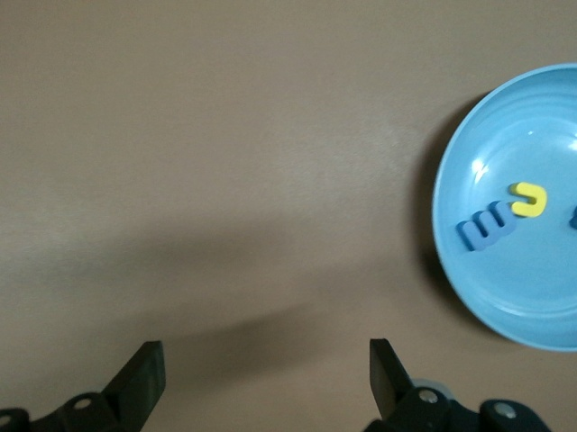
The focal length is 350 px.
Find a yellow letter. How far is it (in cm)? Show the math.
Position in the image: (532, 198)
Edges: (528, 183), (528, 217)
Apparent size = 217 - 183 = 34 px
True size: about 2.4 cm
Depth = focal length * true size / apparent size = 350 * 2.4 / 34 = 24.7 cm
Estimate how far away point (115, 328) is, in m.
0.245
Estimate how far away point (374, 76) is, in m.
0.251
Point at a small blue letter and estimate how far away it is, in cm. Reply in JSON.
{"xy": [485, 229], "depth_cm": 24.6}
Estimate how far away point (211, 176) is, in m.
0.246
